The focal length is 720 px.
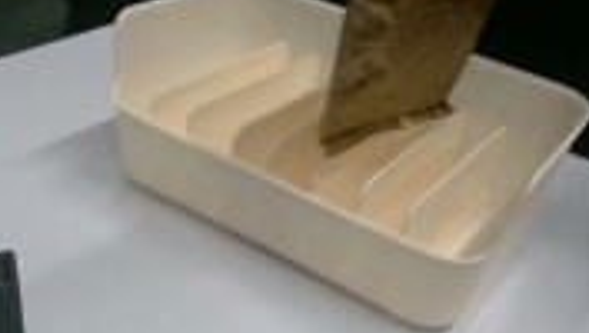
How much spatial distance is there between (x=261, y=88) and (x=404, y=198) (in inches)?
4.40

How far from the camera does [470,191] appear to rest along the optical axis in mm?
397

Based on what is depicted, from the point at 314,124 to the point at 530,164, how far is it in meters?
0.130

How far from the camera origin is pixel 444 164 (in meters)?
0.408

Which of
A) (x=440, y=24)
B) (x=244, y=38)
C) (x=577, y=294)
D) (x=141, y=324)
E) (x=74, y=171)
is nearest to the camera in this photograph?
(x=141, y=324)

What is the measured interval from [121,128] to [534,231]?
0.254 metres

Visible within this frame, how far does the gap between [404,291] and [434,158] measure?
0.090 metres

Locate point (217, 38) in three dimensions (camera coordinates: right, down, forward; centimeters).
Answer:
(-4.8, -7.9, 47.1)

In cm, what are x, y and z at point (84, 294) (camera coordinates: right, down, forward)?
(-9.8, 6.0, 33.5)

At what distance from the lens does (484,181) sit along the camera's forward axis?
415mm

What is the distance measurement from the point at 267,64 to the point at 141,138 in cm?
10.3

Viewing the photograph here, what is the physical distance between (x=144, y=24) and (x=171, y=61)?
34 millimetres

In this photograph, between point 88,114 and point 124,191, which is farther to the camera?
point 88,114

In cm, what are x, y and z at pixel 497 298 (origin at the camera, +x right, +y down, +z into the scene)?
(10.9, 7.0, 37.9)

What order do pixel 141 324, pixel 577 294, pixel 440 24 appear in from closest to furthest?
pixel 141 324 → pixel 440 24 → pixel 577 294

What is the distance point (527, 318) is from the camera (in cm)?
36.8

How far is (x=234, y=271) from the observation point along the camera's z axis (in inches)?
14.42

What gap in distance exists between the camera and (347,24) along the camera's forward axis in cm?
32.9

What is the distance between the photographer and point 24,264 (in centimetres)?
34.8

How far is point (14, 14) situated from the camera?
2.371 metres

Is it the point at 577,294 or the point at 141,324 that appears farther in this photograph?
the point at 577,294

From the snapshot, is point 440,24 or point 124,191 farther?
point 124,191

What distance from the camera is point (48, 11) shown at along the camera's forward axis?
2.432 m
